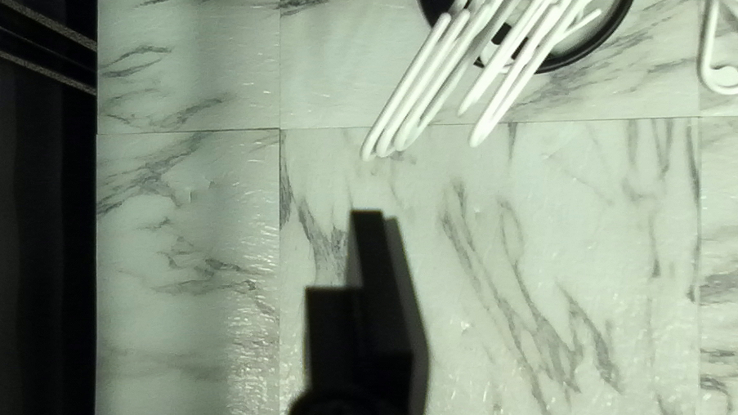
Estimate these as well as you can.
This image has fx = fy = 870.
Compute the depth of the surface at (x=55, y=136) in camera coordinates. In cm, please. 88.5
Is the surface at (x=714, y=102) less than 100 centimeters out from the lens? yes
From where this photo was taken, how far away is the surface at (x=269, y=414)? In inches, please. 27.5
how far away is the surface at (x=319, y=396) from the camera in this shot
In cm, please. 11.0
